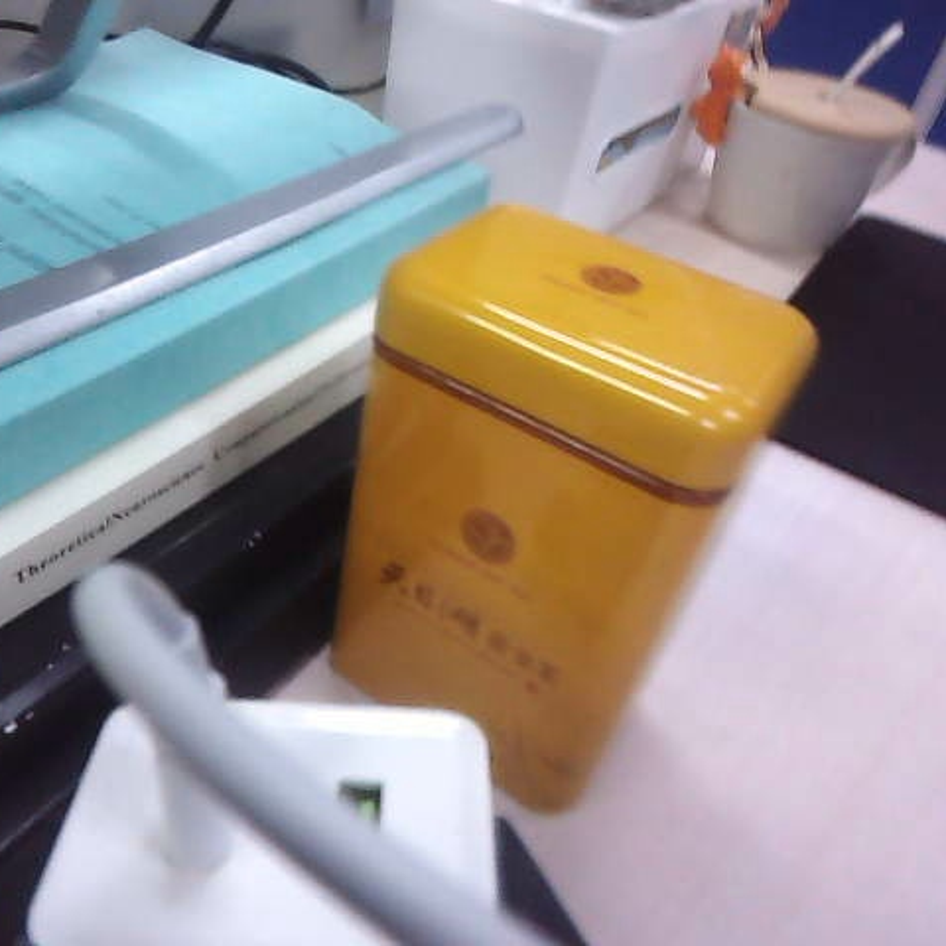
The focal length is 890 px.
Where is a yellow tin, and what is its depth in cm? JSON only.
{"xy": [574, 399], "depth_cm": 17.0}
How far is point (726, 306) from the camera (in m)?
0.185
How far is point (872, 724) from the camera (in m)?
0.276
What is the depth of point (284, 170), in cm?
30.1
